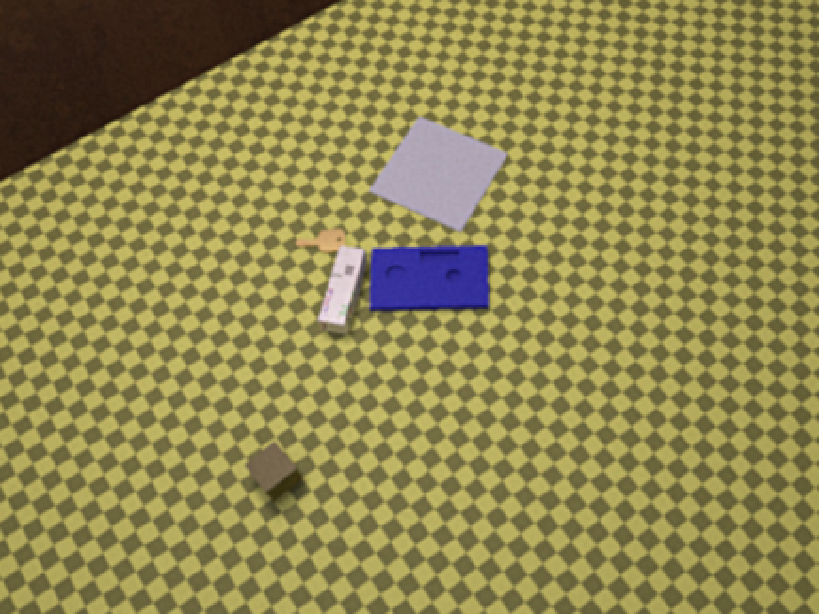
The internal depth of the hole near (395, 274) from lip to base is 0.4cm.
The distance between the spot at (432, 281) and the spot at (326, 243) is 11.5cm.
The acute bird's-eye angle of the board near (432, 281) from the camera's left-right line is 1°.
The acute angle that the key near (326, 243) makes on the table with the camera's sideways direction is 1°.
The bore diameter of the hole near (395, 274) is 1.9cm.
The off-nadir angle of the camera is 26°.
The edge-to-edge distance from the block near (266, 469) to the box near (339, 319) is 12.0cm.
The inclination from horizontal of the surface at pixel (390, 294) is 0°.
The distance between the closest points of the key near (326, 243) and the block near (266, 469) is 20.3cm.
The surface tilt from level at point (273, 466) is 0°.
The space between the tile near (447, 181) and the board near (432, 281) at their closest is 1.9cm.
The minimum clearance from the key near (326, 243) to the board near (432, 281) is 2.8cm.
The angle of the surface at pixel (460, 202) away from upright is 90°.
